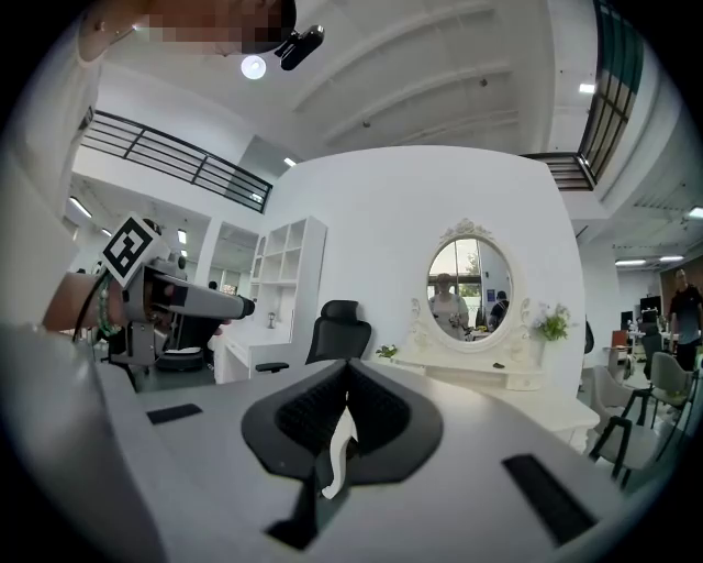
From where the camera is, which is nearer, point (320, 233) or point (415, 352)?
point (415, 352)

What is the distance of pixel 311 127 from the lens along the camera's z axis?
3.681 meters

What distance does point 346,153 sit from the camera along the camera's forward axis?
1875 millimetres

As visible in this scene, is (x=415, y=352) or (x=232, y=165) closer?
(x=415, y=352)

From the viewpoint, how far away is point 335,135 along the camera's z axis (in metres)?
3.978

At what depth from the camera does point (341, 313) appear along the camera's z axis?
1185 mm

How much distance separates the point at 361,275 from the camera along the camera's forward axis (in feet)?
4.283

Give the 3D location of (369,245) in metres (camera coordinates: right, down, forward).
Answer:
(0.139, -0.257, 1.316)

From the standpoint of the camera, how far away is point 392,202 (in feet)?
4.098

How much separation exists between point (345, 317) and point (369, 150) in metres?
1.806

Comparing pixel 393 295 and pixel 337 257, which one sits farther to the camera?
pixel 337 257

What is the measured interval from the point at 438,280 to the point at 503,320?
0.415 metres

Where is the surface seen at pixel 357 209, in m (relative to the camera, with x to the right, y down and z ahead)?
(0.048, -0.638, 1.486)

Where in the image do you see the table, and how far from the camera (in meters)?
(494,375), 0.536 meters

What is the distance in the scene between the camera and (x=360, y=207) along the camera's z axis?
57.68 inches

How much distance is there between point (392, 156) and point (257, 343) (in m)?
1.995

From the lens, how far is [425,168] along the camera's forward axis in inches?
43.73

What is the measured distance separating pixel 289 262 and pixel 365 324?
0.966 m
